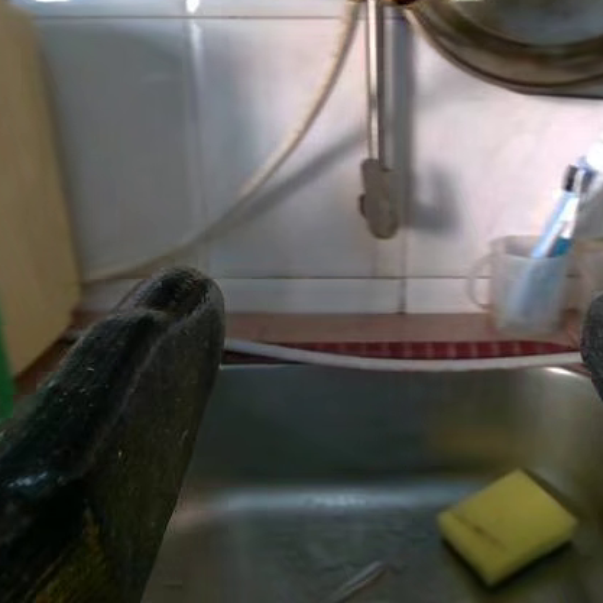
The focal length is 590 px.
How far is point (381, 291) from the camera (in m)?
0.575
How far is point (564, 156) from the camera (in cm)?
53.9
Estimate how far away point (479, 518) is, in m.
0.492
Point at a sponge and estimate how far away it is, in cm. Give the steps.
Position in the image: (508, 525)
Endpoints: (486, 487), (531, 562)
Size in the image = sqrt((531 - 486)^2 + (562 - 487)^2) = 87 px
Real size ≈ 7.0 cm
Distance = focal length * real size / size in the image = 590 * 7.0 / 87 = 47.5 cm
